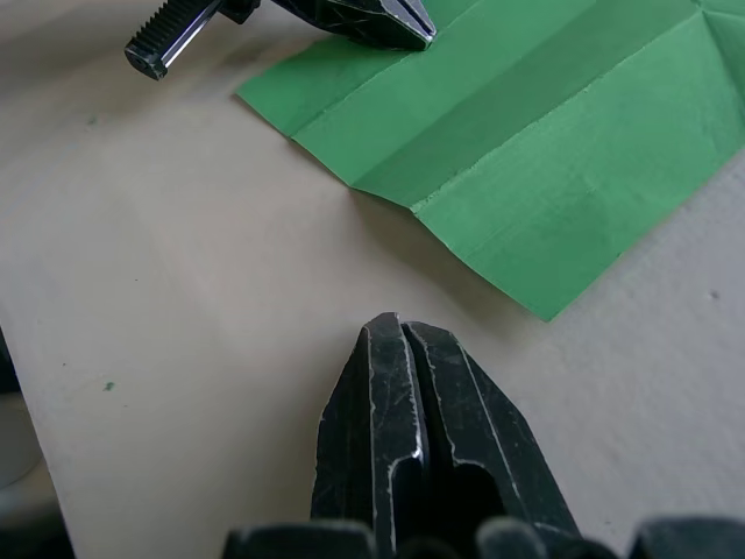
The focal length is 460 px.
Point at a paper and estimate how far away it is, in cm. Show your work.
Pixel: (524, 129)
Edge pixels: (318, 160), (728, 160)
Size in the image = 728 - 318 = 410 px
Real size ≈ 11.5 cm
Depth = focal length × real size / size in the image = 460 × 11.5 / 410 = 12.9 cm
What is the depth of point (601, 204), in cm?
11.1
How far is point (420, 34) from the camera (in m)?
0.158
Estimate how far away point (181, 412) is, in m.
0.112
